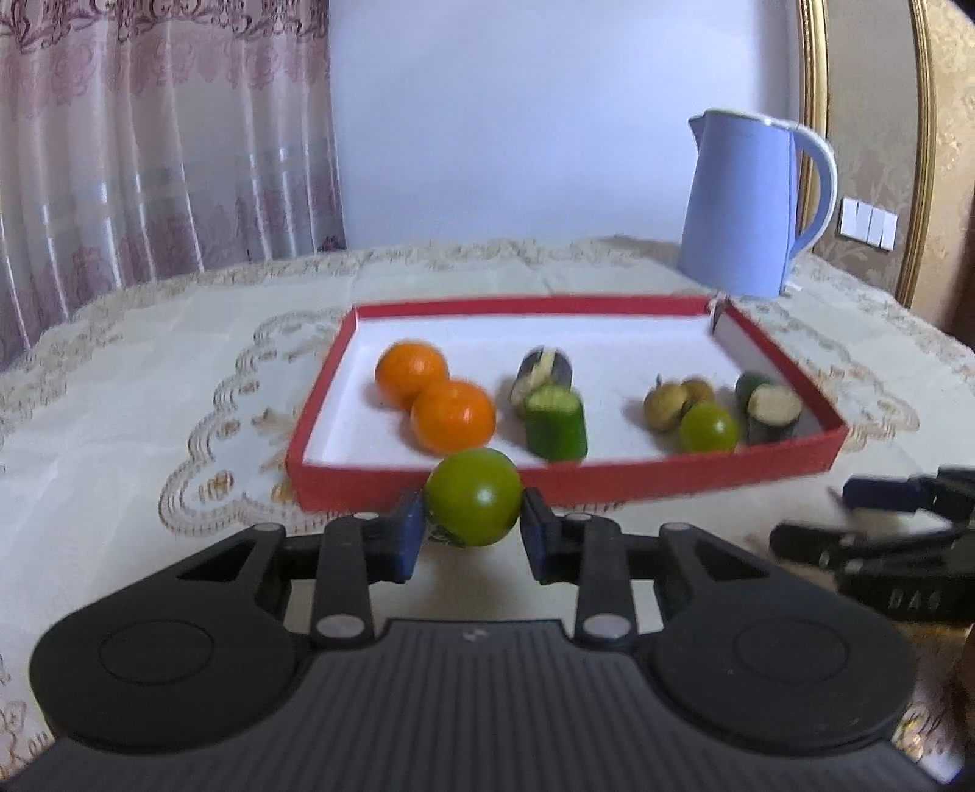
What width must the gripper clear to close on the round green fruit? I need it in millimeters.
31
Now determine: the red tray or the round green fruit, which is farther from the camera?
red tray
